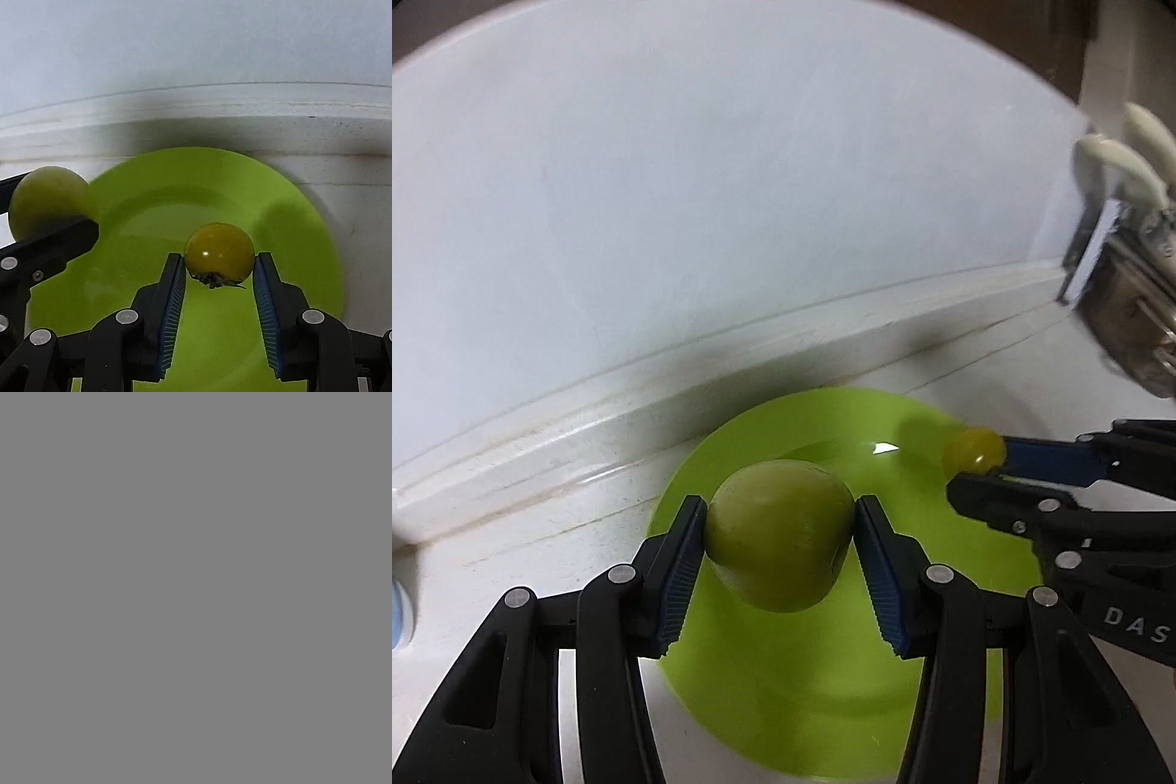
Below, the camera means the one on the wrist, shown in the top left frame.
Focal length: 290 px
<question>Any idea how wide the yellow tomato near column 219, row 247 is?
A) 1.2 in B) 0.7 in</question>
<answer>A)</answer>
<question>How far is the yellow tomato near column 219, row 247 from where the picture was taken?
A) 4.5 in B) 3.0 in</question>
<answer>A)</answer>
